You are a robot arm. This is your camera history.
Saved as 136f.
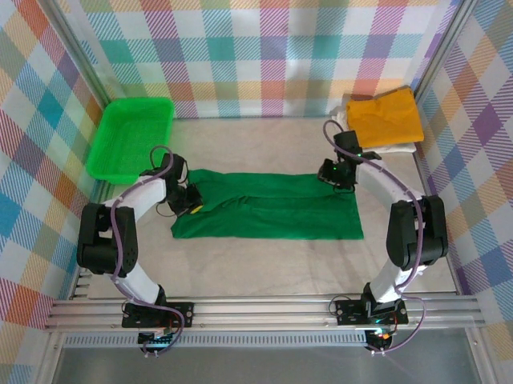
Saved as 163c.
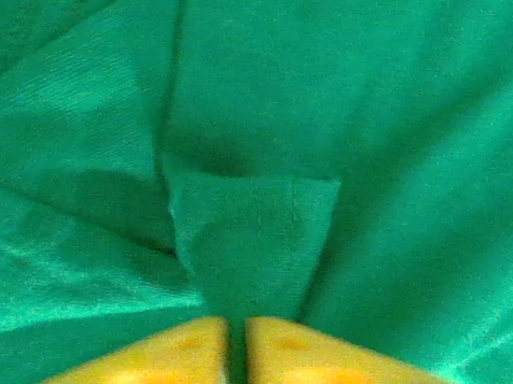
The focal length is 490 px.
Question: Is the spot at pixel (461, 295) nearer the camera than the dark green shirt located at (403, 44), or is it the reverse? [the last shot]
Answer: the dark green shirt located at (403, 44)

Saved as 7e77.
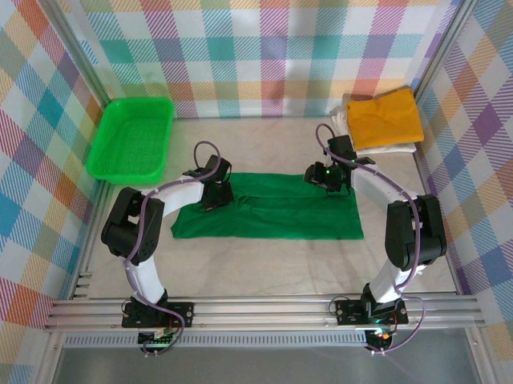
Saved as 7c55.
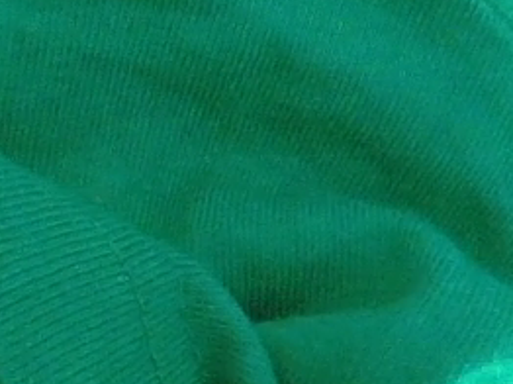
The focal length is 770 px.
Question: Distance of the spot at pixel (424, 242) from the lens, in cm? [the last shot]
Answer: 8.6 cm

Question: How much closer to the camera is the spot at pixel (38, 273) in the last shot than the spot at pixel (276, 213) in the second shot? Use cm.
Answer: 3.9 cm

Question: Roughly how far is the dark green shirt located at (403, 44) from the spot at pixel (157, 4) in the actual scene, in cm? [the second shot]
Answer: 6.2 cm

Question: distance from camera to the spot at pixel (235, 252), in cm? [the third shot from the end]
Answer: 11.4 cm

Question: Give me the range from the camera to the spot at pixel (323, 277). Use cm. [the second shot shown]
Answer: 13.2 cm

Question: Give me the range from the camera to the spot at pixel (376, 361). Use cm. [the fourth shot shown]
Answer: 7.9 cm

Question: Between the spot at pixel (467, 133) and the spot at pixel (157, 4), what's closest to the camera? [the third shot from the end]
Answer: the spot at pixel (157, 4)

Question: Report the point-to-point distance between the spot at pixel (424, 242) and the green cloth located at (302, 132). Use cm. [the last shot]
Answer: 1.9 cm

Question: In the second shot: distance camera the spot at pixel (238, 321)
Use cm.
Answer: 11.3 cm

